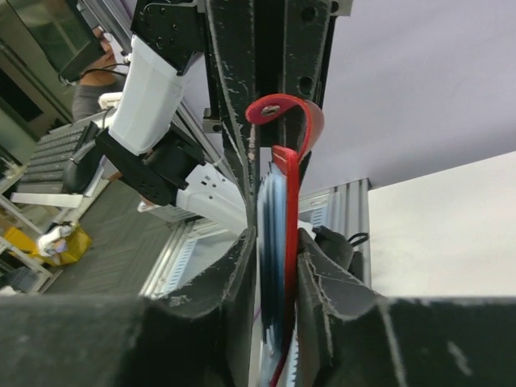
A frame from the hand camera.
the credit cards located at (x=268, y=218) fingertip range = 33 millimeters
